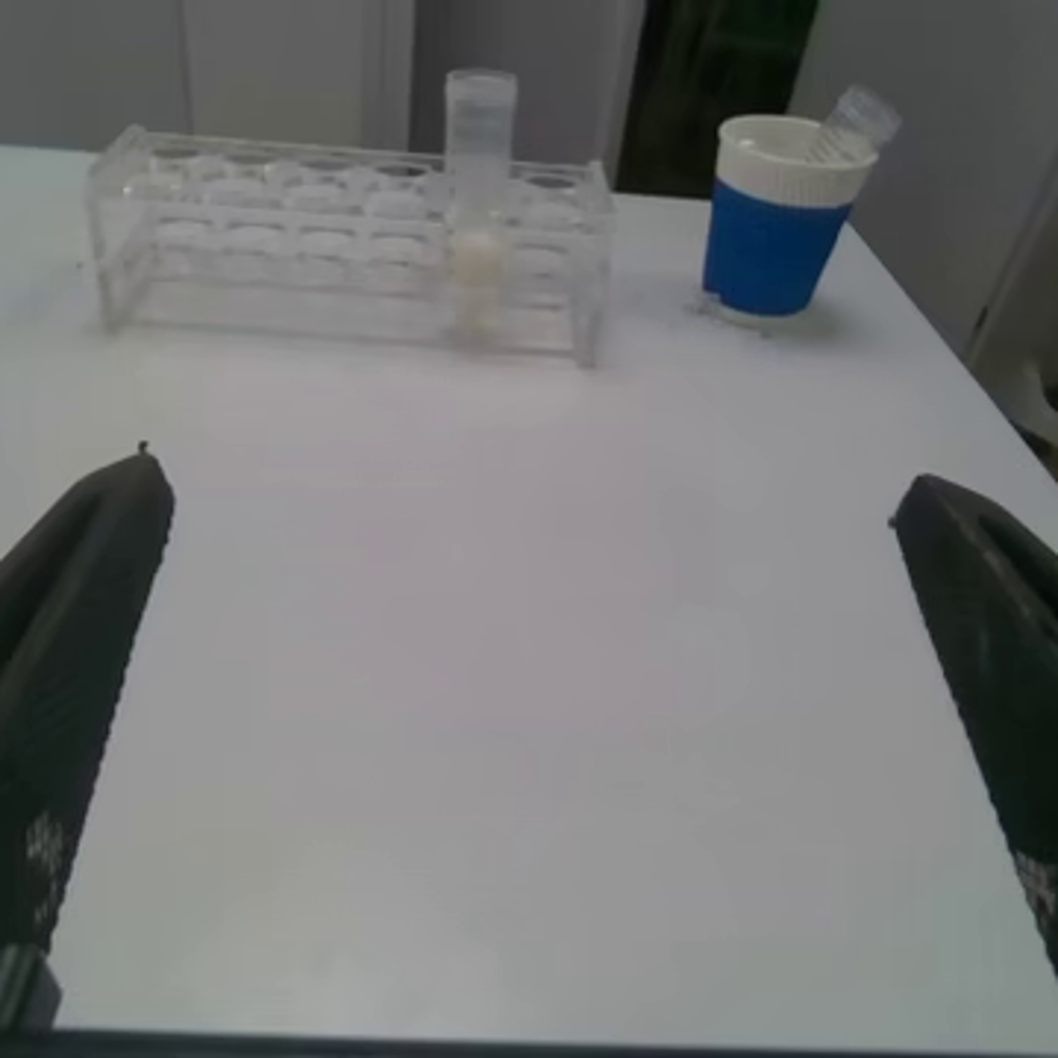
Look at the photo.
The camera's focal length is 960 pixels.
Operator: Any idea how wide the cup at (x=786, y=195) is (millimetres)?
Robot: 61 millimetres
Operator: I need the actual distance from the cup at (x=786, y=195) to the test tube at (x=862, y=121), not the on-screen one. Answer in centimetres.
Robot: 6.0 centimetres
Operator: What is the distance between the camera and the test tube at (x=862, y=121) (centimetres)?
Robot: 46.9 centimetres
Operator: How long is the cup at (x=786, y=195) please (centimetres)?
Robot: 10.2 centimetres
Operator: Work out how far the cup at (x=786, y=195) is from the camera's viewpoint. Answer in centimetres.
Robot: 45.7 centimetres
